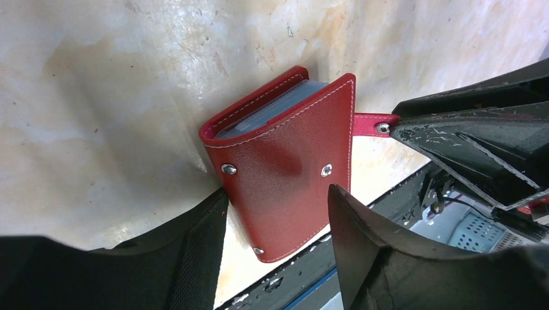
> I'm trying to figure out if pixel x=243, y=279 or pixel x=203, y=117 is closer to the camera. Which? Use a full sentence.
Pixel x=243, y=279 and pixel x=203, y=117 differ in depth, and the closer of them is pixel x=203, y=117.
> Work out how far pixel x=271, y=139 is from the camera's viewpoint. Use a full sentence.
As far as I can tell, pixel x=271, y=139 is 5.0 inches from the camera.
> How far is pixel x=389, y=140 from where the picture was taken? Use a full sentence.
The depth of pixel x=389, y=140 is 10.0 inches.
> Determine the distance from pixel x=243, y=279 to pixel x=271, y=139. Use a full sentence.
The vector from pixel x=243, y=279 to pixel x=271, y=139 has a length of 5.0 inches.
